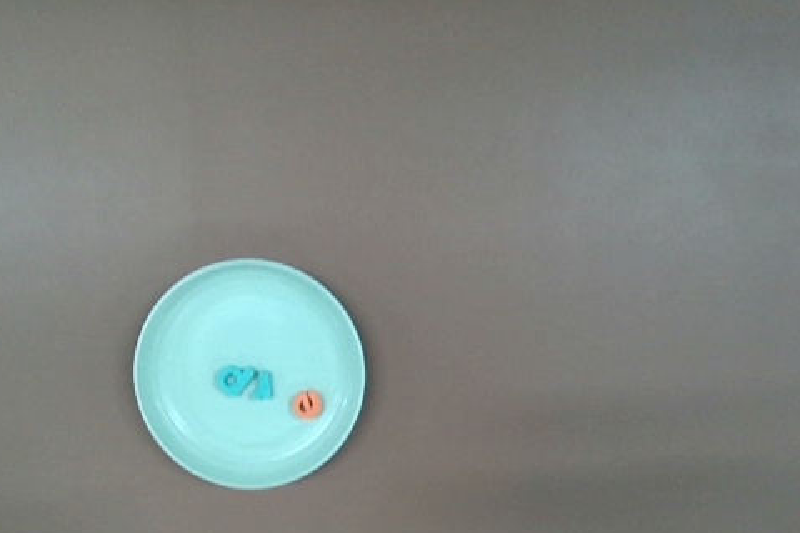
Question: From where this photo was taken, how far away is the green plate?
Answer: 577 millimetres

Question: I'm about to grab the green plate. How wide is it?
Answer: 200 millimetres

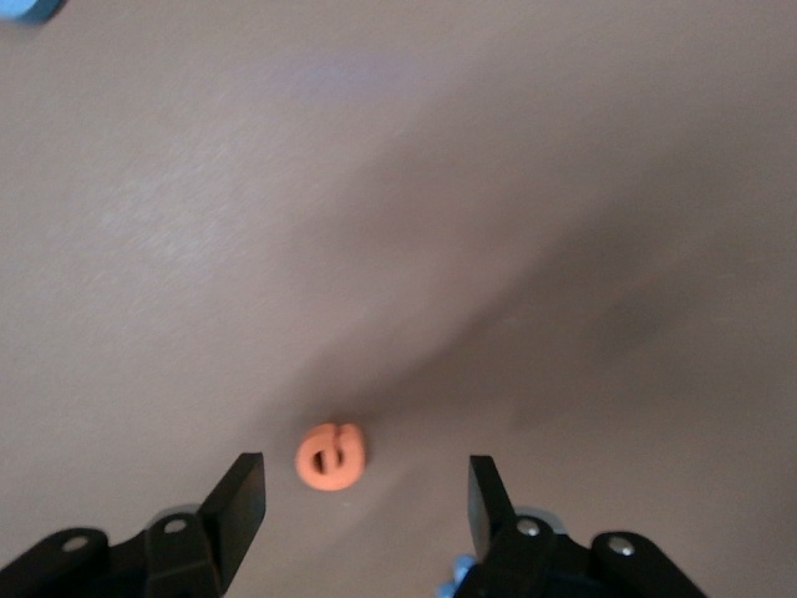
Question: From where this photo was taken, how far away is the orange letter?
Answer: 183 millimetres

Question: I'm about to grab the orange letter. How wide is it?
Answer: 27 millimetres

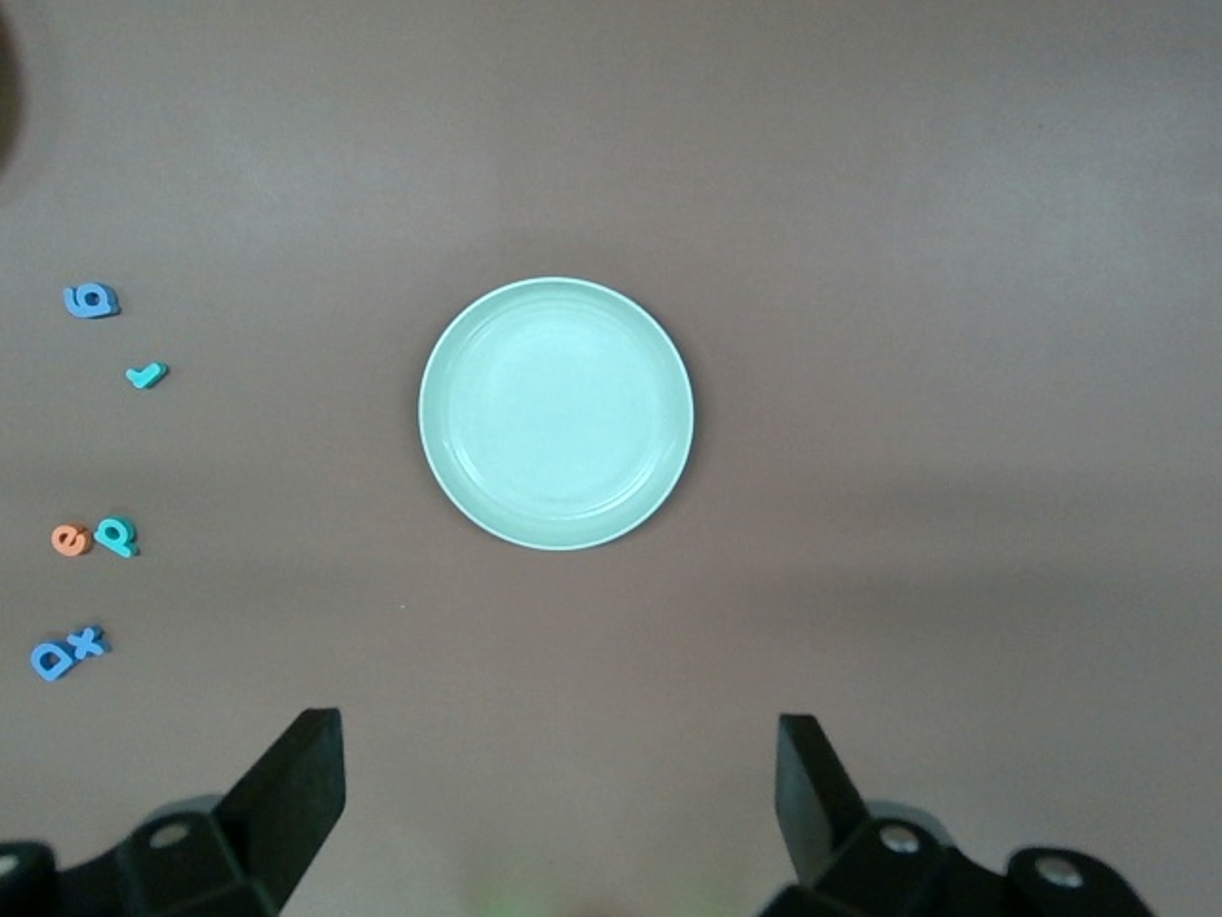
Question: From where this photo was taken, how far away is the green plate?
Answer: 552 millimetres

